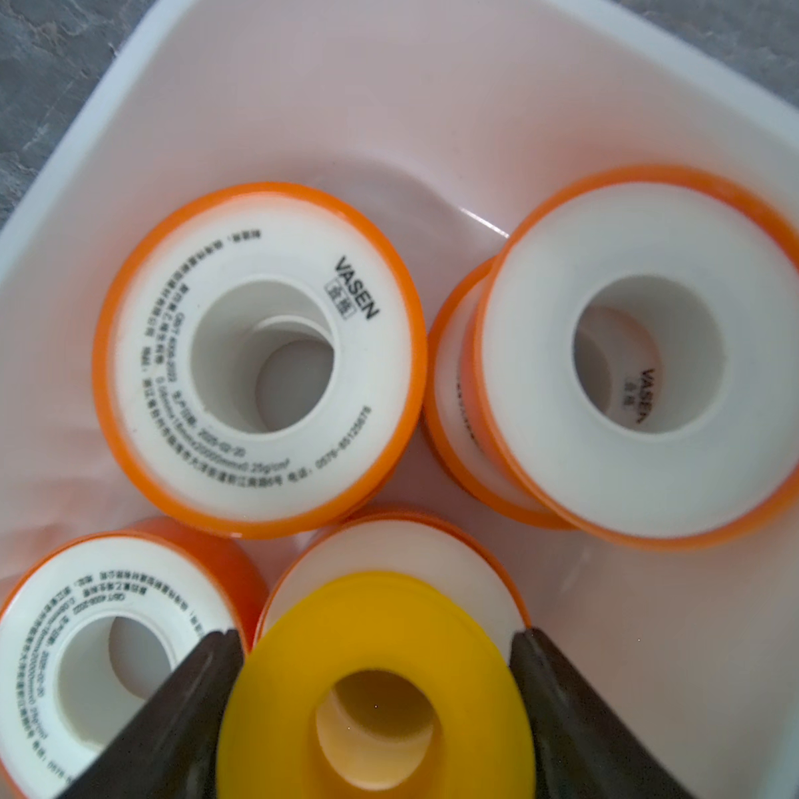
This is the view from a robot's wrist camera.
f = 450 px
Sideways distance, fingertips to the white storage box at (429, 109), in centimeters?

Around 1.3 centimeters to the right.

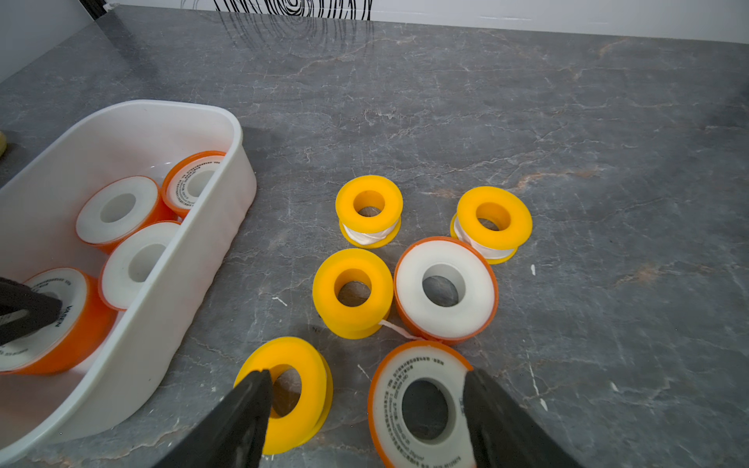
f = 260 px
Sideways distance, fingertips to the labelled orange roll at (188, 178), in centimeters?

Around 17.1 centimeters to the left.

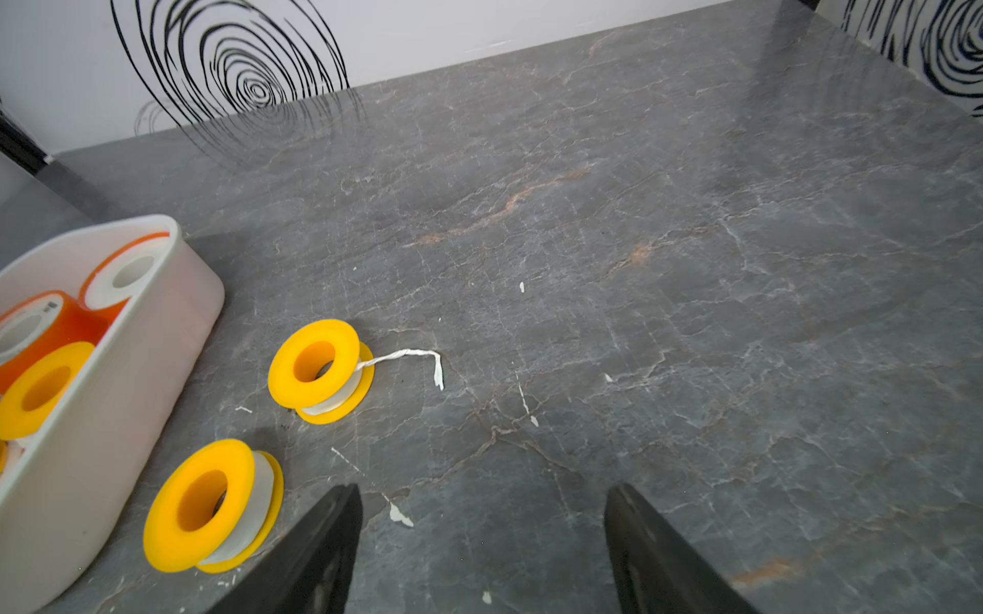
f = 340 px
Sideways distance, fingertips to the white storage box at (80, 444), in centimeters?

Around 21.5 centimeters to the left.

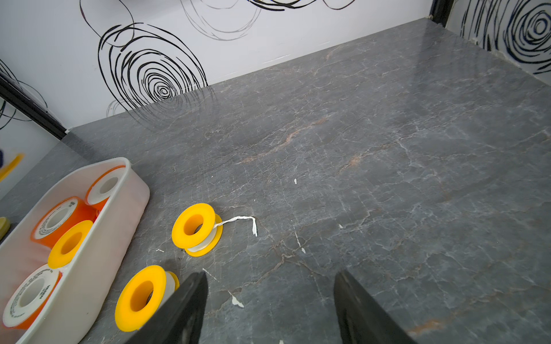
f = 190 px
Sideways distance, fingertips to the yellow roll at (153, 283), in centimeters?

Around 12.7 centimeters to the left.

